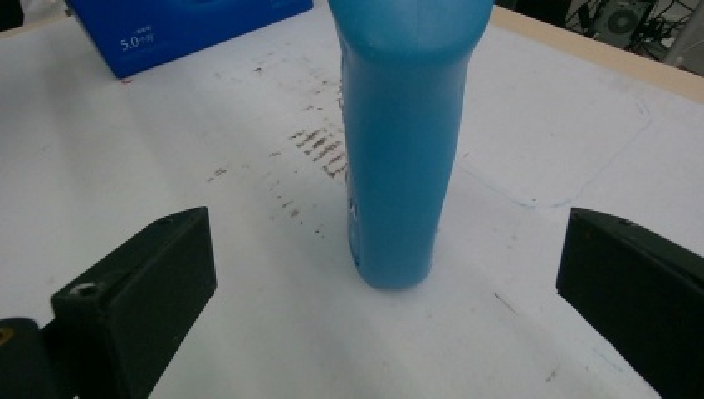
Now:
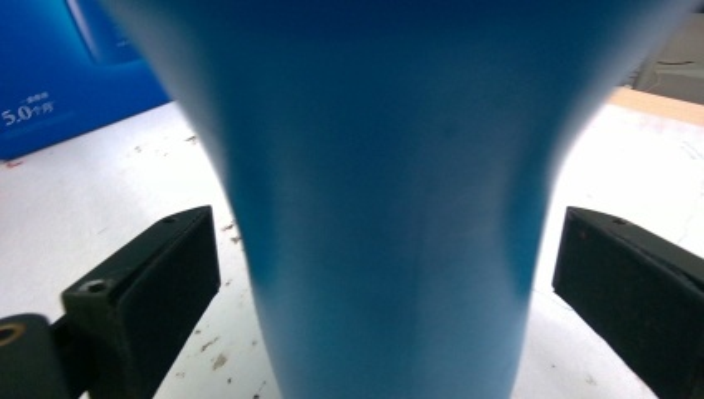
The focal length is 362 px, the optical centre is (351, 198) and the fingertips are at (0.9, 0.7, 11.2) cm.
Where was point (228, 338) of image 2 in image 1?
[298, 202]
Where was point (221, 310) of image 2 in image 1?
[292, 185]
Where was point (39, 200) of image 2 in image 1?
[148, 110]
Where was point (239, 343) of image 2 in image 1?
[305, 205]
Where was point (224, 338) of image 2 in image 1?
[296, 202]
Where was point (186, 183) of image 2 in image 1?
[257, 105]
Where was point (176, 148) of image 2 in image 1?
[247, 77]
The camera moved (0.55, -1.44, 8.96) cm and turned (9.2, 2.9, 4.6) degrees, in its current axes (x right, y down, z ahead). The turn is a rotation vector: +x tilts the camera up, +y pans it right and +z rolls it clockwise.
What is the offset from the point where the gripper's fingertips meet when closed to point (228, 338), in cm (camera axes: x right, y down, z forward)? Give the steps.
In image 1: (298, 202)
Lens distortion: small
With the camera's turn undone = (298, 202) rotated by (-9.2, -2.9, -4.6) degrees = (281, 266)
Disparity in y = 266 - 338 = -72 px
Pixels from centre = 266 - 198 = 68 px
Depth = (focal length * move down - pixels from centre * move ahead) / disparity = (362 * (-1.44) - 68 * 8.96) / (-72) = (-521.28 - 609.28) / (-72) = -1130.56 / (-72) = 15.7 cm
Right of the camera = (x - centre x) * depth / focal length = (228 - 351) * 15.7 / 362 = -5.3 cm
Down from the camera = (y - centre y) * depth / focal length = (338 - 198) * 15.7 / 362 = 6.1 cm
From the fingertips = (right, down, depth) - fingertips = (-5.3, 6.1, 15.7) - (0.9, 0.7, 11.2) = (-6.2, 5.4, 4.5) cm
Is that point where the fingertips would close? no
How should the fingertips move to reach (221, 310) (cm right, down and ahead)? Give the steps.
In image 1: (292, 185)
Lens distortion: small
With the camera's turn undone = (292, 185) rotated by (-9.2, -2.9, -4.6) degrees = (274, 249)
Disparity in y = 249 - 310 = -61 px
Pixels from centre = 249 - 198 = 51 px
Depth = (focal length * move down - pixels from centre * move ahead) / disparity = (362 * (-1.44) - 51 * 8.96) / (-61) = (-521.28 - 456.96) / (-61) = -978.24 / (-61) = 16.0 cm
Right of the camera = (x - centre x) * depth / focal length = (221 - 351) * 16.0 / 362 = -5.7 cm
Down from the camera = (y - centre y) * depth / focal length = (310 - 198) * 16.0 / 362 = 5.0 cm
From the fingertips = (right, down, depth) - fingertips = (-5.7, 5.0, 16.0) - (0.9, 0.7, 11.2) = (-6.6, 4.3, 4.8) cm
Is that point where the fingertips would close? no
